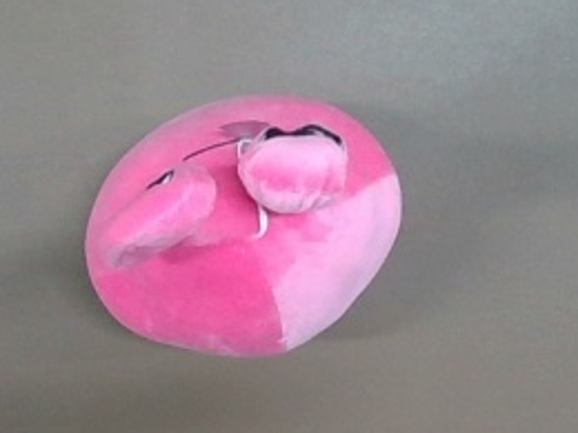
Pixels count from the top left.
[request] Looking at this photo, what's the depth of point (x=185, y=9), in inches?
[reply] ~22.4in
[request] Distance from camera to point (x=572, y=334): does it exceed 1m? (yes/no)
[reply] no
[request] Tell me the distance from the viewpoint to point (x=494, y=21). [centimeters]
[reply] ~56.4cm
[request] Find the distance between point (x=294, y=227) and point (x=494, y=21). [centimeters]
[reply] ~22.6cm
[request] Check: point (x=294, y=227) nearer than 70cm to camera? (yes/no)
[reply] yes
